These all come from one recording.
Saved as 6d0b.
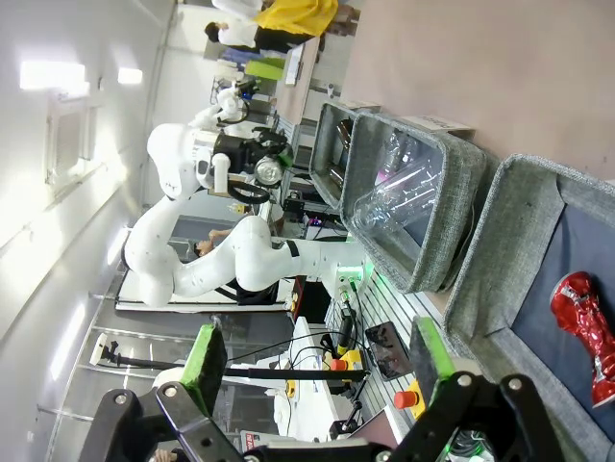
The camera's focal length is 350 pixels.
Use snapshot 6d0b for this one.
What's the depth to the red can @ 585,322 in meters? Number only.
0.227

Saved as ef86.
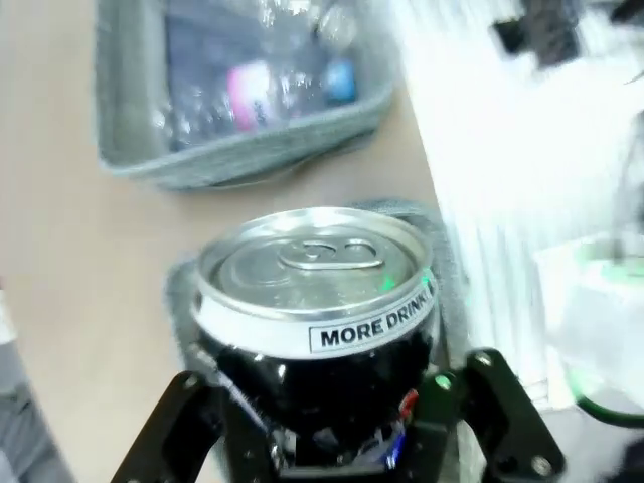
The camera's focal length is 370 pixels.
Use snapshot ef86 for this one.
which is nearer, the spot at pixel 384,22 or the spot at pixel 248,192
spot at pixel 384,22

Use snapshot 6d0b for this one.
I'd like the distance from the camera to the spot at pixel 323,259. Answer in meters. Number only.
1.038

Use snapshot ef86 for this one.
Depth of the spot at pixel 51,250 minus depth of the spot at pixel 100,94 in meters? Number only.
0.141

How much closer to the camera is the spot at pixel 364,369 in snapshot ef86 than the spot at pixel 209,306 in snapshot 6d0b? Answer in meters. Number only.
3.866

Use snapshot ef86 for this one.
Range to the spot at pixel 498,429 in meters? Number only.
0.090

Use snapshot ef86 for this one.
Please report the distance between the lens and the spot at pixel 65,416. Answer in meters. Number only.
0.398

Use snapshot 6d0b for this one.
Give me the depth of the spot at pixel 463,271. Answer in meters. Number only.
0.350

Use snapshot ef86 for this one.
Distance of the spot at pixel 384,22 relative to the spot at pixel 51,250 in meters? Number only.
0.446

